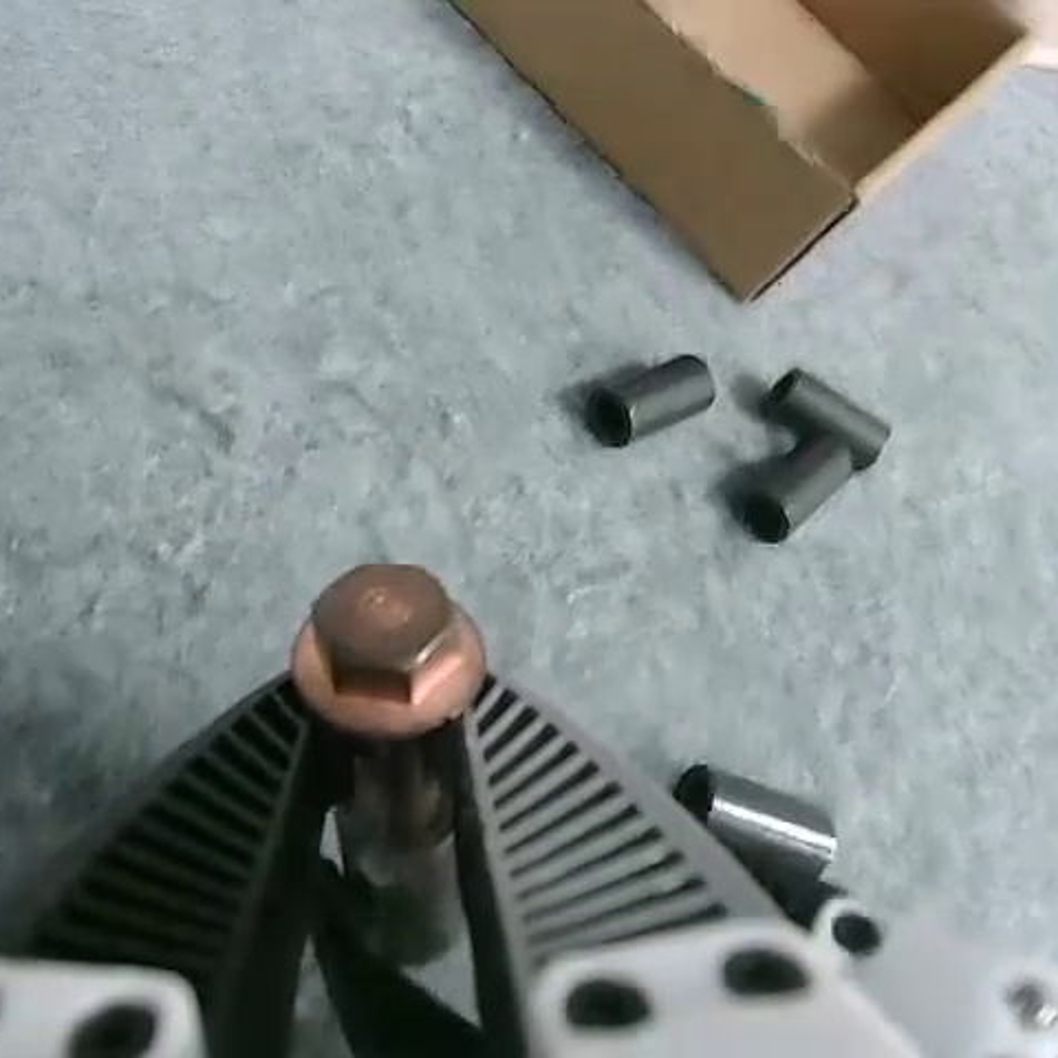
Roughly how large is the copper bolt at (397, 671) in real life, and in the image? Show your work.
Real size: about 2.1 cm
Opposite edges: (328, 589), (441, 723)
Apparent size = sqrt((441 - 328)^2 + (723 - 589)^2) = 175 px
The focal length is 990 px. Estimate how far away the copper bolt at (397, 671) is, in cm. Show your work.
Distance from the camera = focal length * real size / apparent size = 990 * 2.1 / 175 = 11.9 cm
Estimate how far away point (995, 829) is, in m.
0.267
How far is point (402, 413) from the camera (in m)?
0.258
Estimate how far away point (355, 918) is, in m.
0.137
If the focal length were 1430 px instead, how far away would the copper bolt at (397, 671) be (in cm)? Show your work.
Distance from the camera = focal length * real size / apparent size = 1430 * 2.1 / 175 = 17.2 cm
